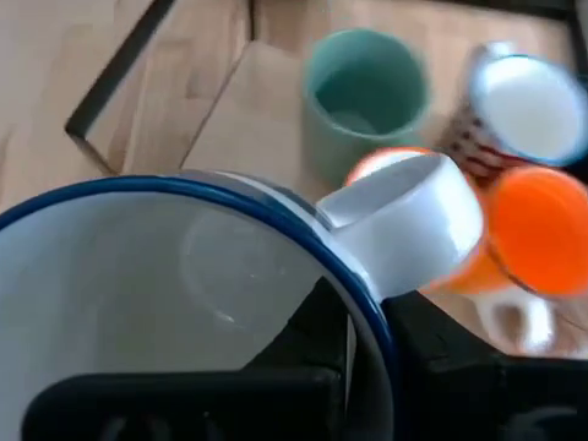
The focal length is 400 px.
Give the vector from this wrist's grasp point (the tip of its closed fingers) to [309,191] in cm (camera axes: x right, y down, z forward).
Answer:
(-0.4, -4.3, 23.1)

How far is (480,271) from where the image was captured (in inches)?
9.41

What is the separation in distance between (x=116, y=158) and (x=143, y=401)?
1.266 ft

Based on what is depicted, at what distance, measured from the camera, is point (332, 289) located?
0.093m

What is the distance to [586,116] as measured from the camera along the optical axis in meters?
0.260

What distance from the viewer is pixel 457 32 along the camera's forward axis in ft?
1.548

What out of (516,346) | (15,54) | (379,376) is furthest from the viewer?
(15,54)

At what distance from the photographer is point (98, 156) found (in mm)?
382

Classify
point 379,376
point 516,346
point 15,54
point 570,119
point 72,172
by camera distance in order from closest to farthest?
point 379,376
point 516,346
point 570,119
point 72,172
point 15,54

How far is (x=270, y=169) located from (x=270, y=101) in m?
0.069

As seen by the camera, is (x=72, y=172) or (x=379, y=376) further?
(x=72, y=172)

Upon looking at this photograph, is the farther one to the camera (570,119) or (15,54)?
(15,54)

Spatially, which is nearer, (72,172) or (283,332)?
(283,332)

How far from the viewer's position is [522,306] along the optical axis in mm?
236

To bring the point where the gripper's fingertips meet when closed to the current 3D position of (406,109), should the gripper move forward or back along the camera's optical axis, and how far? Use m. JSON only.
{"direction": "forward", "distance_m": 0.186}

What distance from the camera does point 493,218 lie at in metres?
0.235

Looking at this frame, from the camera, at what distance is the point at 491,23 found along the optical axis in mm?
482

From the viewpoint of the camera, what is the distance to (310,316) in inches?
3.04

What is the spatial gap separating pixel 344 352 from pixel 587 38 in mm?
597

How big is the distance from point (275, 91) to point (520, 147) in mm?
215

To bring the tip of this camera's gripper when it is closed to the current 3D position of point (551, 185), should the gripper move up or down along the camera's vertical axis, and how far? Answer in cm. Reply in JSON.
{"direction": "up", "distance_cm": 4.2}

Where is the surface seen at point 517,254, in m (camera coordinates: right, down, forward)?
(0.135, 0.020, 0.230)

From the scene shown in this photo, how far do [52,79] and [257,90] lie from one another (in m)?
0.208

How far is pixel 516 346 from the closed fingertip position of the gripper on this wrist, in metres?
0.188

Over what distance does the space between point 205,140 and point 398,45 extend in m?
0.174

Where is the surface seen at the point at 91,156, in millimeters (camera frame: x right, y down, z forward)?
(-188, -60, 382)

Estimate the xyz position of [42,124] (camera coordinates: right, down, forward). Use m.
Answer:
(-0.236, -0.090, 0.388)
